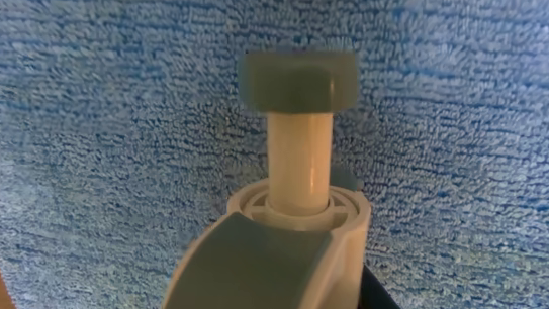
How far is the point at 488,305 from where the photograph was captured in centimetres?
10.7

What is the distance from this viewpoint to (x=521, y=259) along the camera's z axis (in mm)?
98

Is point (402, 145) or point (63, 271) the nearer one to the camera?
point (402, 145)

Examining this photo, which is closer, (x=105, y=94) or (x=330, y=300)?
(x=330, y=300)

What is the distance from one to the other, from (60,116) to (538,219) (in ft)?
0.516

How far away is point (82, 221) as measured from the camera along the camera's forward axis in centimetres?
13.0

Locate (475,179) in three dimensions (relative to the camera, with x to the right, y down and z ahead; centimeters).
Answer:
(5.9, 0.7, 9.3)

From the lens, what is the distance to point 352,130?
0.096 metres

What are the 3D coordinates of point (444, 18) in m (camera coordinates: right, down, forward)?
(0.043, -0.034, 0.081)

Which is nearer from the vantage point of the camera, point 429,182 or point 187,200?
point 429,182

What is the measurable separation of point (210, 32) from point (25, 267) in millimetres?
134

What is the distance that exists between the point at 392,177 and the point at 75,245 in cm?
12.6

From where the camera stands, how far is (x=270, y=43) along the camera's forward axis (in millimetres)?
92

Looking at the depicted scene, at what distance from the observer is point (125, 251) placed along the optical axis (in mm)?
131

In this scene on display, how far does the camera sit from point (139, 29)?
9.9 centimetres

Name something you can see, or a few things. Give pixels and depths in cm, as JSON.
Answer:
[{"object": "blue cloth", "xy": [494, 94], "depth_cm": 8.4}]

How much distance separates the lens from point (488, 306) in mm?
107
